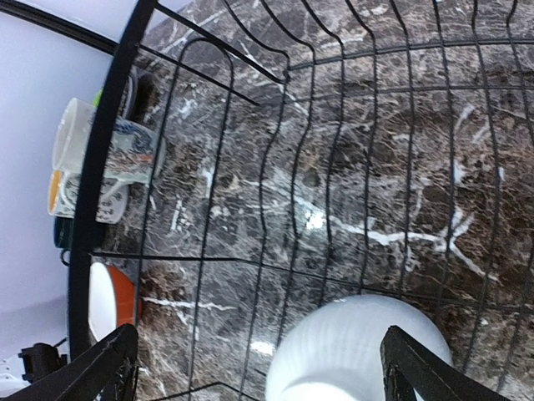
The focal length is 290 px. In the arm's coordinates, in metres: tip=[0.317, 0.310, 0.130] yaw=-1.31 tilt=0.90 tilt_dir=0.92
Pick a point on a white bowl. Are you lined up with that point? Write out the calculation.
White bowl: pixel (327, 359)
Where the gripper would land if lowered vertically: (326, 320)
Error right in the image ≈ 0.007 m
Error up in the image ≈ -0.016 m
Image right, in the arm's axes = (cos(yaw), sin(yaw)) = (cos(-1.31), sin(-1.31)) = (0.258, -0.966)
Image up, in the arm's axes = (-sin(yaw), cos(yaw)) = (0.966, 0.258)
Move = error right × image right + error up × image up = 0.007 × (0.258, -0.966) + (-0.016) × (0.966, 0.258) = (-0.014, -0.011) m
Target = tip + move = (0.317, 0.310) + (-0.014, -0.011) = (0.303, 0.299) m
Distance to move = √((-0.014)² + (-0.011)²) = 0.018 m
Lined up (within 0.02 m)? 0.018 < 0.02, so yes
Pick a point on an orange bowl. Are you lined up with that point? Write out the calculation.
Orange bowl: pixel (112, 291)
Where the gripper would land if lowered vertically: (326, 320)
Error right in the image ≈ -0.279 m
Error up in the image ≈ -0.010 m (measured in the arm's xy plane; from this camera angle, the point appears above the landing spot)
Image right, in the arm's axes = (cos(yaw), sin(yaw)) = (cos(-1.31), sin(-1.31)) = (0.258, -0.966)
Image up, in the arm's axes = (-sin(yaw), cos(yaw)) = (0.966, 0.258)
Move = error right × image right + error up × image up = -0.279 × (0.258, -0.966) + (-0.010) × (0.966, 0.258) = (-0.082, 0.267) m
Target = tip + move = (0.317, 0.310) + (-0.082, 0.267) = (0.235, 0.577) m
Distance to move = √((-0.082)² + 0.267²) = 0.279 m
Lined up (within 0.02 m)? 0.279 ≥ 0.02, so no
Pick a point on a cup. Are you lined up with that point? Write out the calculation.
Cup: pixel (63, 188)
Where the gripper would land if lowered vertically: (326, 320)
Error right in the image ≈ -0.298 m
Error up in the image ≈ 0.109 m
Image right, in the arm's axes = (cos(yaw), sin(yaw)) = (cos(-1.31), sin(-1.31)) = (0.258, -0.966)
Image up, in the arm's axes = (-sin(yaw), cos(yaw)) = (0.966, 0.258)
Move = error right × image right + error up × image up = -0.298 × (0.258, -0.966) + 0.109 × (0.966, 0.258) = (0.028, 0.316) m
Target = tip + move = (0.317, 0.310) + (0.028, 0.316) = (0.345, 0.626) m
Distance to move = √(0.028² + 0.316²) = 0.317 m
Lined up (within 0.02 m)? 0.317 ≥ 0.02, so no
